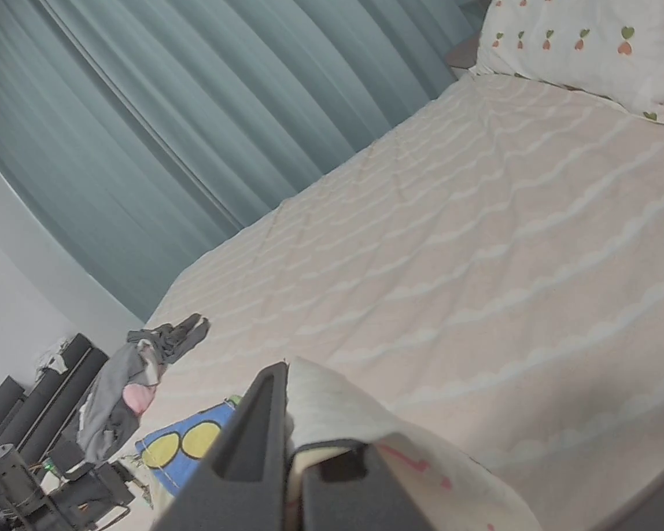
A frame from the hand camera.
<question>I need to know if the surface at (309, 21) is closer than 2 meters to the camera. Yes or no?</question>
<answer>Yes</answer>
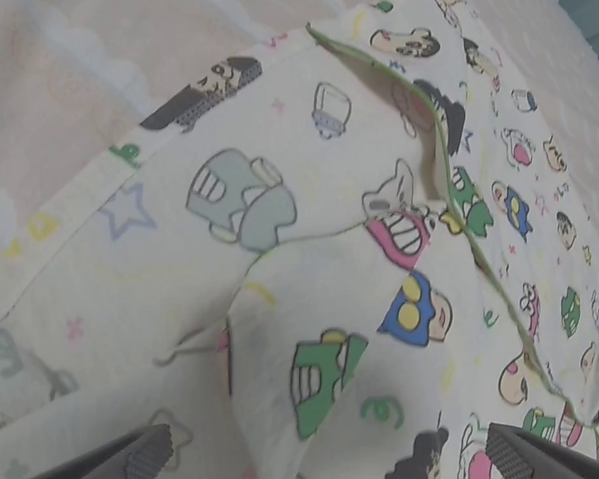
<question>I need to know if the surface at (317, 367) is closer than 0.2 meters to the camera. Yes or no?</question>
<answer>Yes</answer>
